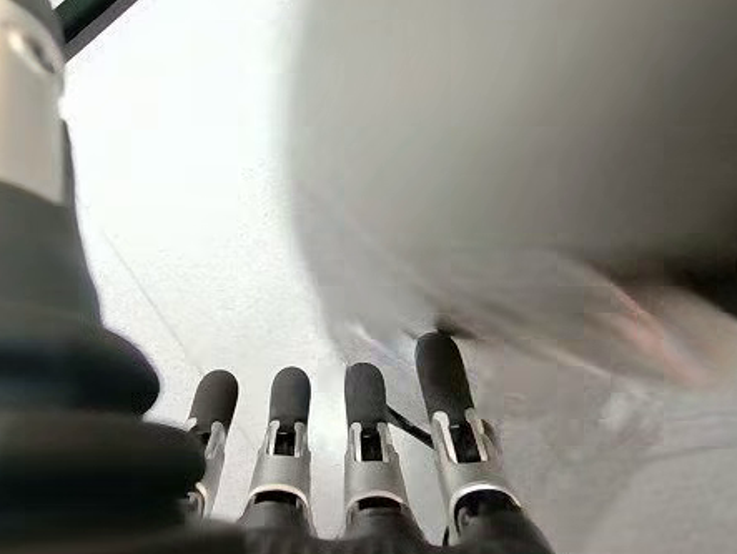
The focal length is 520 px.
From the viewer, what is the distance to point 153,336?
2.002 ft

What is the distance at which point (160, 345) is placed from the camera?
608 millimetres

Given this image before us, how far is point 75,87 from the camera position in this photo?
0.678 meters

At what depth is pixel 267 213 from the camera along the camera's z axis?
0.649 m

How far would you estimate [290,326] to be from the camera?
618mm
